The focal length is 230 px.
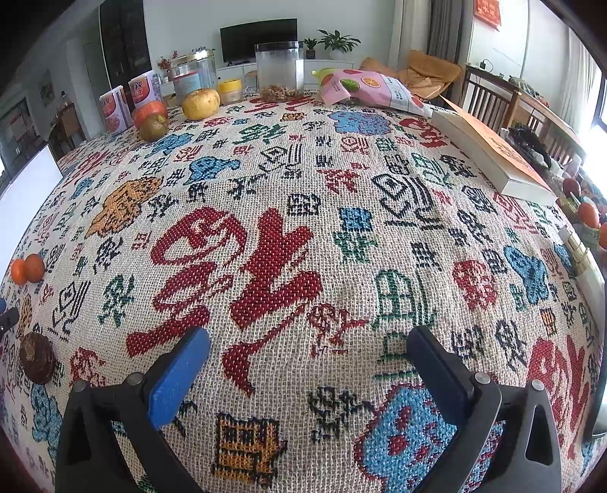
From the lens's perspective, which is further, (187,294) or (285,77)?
(285,77)

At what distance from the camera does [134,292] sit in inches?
4.88

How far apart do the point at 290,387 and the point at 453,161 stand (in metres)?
0.285

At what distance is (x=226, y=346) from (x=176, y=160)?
0.747 ft

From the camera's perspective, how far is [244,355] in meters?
0.106

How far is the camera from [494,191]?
193mm

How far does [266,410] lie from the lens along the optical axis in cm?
9.0

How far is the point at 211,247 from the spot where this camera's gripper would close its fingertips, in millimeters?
81

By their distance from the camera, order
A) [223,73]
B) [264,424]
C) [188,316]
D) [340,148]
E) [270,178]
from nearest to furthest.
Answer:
[264,424]
[188,316]
[270,178]
[340,148]
[223,73]

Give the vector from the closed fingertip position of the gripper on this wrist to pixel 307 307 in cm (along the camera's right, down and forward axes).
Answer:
(-0.1, -1.2, -0.8)

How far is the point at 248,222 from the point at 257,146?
119 millimetres

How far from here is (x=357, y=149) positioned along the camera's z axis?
0.223m

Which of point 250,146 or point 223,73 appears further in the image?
point 223,73

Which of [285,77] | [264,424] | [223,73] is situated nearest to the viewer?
[264,424]

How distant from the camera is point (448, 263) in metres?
0.137

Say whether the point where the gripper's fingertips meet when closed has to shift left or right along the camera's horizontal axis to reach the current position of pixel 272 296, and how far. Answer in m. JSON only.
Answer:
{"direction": "left", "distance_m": 0.020}

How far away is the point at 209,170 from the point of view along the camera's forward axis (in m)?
0.204

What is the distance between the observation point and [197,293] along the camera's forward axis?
0.126 metres

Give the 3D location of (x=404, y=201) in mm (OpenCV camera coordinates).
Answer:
(76, -46, 167)

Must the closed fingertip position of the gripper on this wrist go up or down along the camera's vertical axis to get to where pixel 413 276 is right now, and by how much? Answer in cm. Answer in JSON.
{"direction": "up", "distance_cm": 2.7}

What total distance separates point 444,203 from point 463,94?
2.248 m

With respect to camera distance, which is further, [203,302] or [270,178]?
[270,178]

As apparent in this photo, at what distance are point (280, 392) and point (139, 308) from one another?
0.101 metres

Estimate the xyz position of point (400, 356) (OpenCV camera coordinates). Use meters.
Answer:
(0.046, 0.047, 0.103)

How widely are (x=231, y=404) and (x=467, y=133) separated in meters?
0.374

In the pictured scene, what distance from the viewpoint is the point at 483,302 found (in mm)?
117

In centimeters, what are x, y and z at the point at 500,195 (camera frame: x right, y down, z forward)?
(21.9, -7.4, 18.9)
